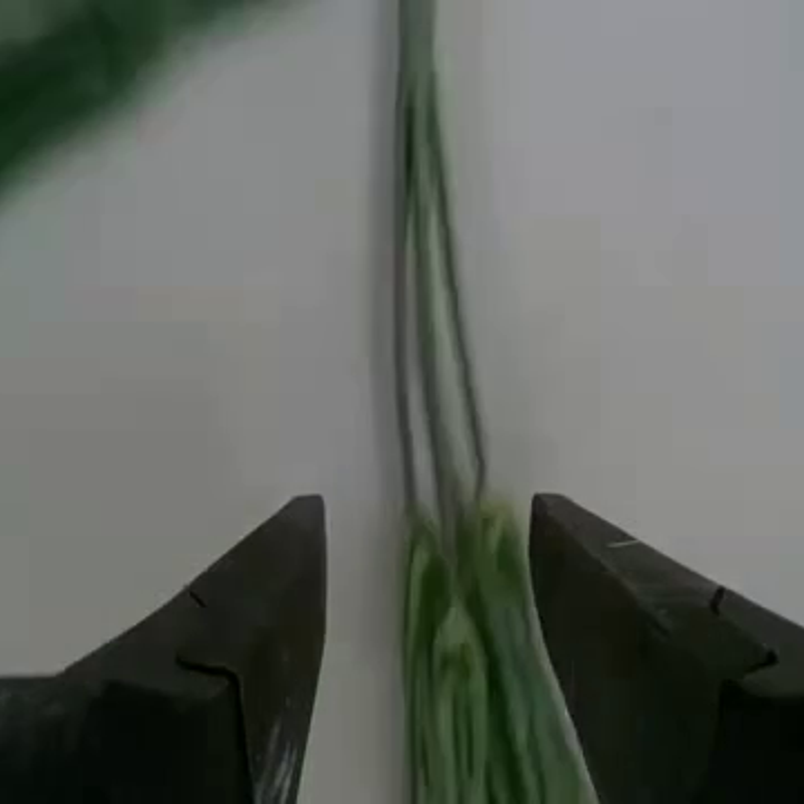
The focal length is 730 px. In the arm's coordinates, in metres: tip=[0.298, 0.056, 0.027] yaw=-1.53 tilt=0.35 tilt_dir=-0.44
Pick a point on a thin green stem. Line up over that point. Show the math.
Thin green stem: at (434, 380)
Spot straight below the gripper: (385, 490)
Gap right in the image ≈ 0.009 m
Gap up in the image ≈ 0.022 m
Image right, in the arm's axes = (cos(yaw), sin(yaw)) = (cos(-1.53), sin(-1.53)) = (0.041, -0.999)
Image up, in the arm's axes = (-sin(yaw), cos(yaw)) = (0.999, 0.041)
Move = gap right * image right + gap up * image up = 0.009 * (0.041, -0.999) + 0.022 * (0.999, 0.041) = (0.022, -0.008) m
Goal = tip + move = (0.298, 0.056) + (0.022, -0.008) = (0.320, 0.048) m
Length of the move = sqrt(0.022^2 + (-0.008)^2) = 0.023 m
Lined up before the move (within 0.02 m)? 0.023 >= 0.02, so no
